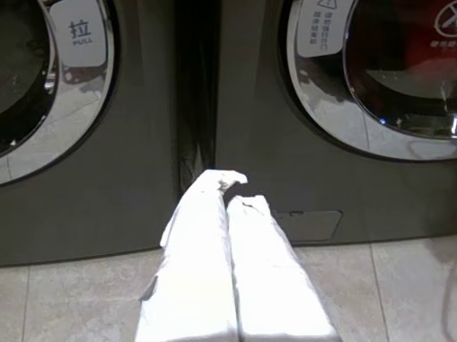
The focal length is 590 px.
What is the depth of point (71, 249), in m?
1.129
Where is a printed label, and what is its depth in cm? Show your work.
Location: (328, 0)
Edges: (299, 15), (346, 27)
Span in pixels = sqrt((346 - 299)**2 + (27 - 15)**2) = 49 px
Real span ~ 5.6 cm
Depth = focal length * real span / span in pixels = 590 * 5.6 / 49 = 67.4 cm
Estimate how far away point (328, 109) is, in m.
0.779
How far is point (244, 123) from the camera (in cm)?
83.0
